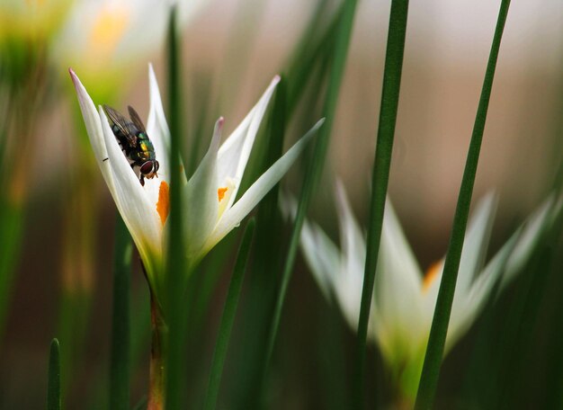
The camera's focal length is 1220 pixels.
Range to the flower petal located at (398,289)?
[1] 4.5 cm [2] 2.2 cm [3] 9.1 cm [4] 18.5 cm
4
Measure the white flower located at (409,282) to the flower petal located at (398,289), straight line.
0.2 cm
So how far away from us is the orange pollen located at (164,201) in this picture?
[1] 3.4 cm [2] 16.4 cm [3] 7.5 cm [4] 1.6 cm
2
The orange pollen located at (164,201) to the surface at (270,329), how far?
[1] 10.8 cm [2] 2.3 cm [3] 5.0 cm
2
